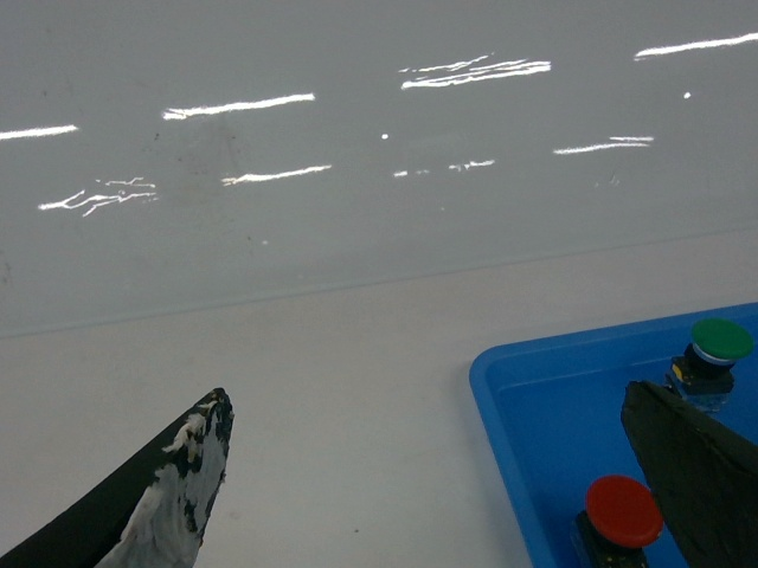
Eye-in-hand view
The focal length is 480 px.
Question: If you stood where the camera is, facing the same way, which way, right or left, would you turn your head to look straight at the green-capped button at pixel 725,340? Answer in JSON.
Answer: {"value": "right"}

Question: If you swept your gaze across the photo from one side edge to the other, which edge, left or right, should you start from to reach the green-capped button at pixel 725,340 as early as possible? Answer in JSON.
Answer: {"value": "right"}

